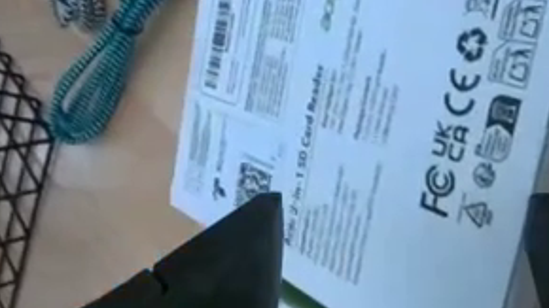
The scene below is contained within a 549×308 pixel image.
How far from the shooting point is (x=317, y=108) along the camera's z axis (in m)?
0.149

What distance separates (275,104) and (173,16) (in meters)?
0.090

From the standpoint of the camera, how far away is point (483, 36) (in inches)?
4.45

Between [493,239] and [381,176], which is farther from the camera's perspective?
[381,176]

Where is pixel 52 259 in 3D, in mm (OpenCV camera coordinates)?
(-109, 52, 322)

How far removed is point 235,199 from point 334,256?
0.039m

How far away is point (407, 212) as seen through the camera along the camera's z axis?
128 mm

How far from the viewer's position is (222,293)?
0.236 feet

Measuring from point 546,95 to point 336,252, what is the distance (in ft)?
0.205

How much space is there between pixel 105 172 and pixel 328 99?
0.517 ft

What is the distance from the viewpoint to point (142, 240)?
25.0 centimetres

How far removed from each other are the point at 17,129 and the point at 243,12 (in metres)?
0.223

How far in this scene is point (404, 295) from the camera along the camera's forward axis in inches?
5.07

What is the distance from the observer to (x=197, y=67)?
188 mm

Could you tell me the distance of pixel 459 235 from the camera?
11.8cm

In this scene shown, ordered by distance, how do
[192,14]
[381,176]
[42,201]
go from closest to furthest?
[381,176] → [192,14] → [42,201]

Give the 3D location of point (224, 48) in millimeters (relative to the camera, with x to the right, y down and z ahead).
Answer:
(-14, -31, 179)

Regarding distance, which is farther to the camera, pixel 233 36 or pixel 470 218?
pixel 233 36

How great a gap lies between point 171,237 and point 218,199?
61 mm

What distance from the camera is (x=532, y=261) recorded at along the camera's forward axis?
0.330 ft

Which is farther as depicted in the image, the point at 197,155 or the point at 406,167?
the point at 197,155

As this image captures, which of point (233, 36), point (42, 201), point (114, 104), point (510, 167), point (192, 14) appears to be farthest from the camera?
point (42, 201)

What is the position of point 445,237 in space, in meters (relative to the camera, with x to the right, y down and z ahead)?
(0.034, 0.017, 0.120)
